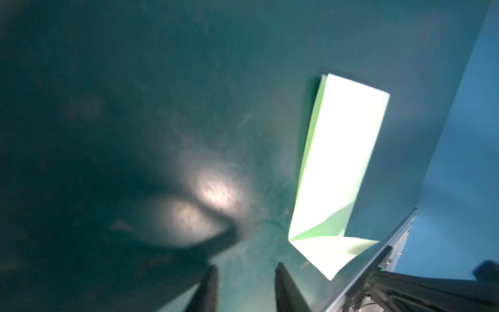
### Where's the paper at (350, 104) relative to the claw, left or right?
right

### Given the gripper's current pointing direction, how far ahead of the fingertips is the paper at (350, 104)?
78 mm

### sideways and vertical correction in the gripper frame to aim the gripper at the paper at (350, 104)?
right 82 mm, up 66 mm

